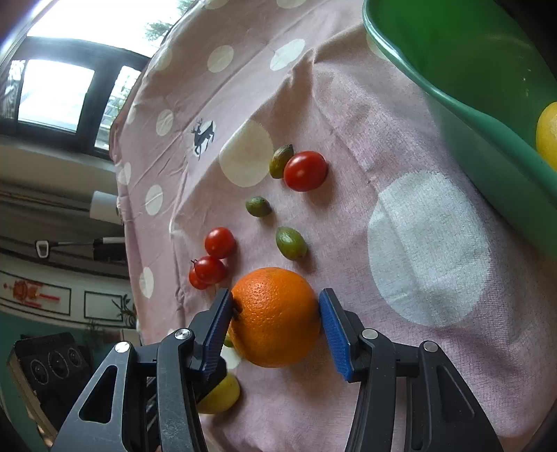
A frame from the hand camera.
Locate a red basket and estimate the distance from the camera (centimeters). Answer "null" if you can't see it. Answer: null
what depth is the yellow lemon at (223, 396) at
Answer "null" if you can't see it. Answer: 14.2 cm.
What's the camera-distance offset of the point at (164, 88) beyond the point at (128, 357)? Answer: 30.5 cm.
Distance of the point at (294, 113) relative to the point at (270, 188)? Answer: 7.1 cm.
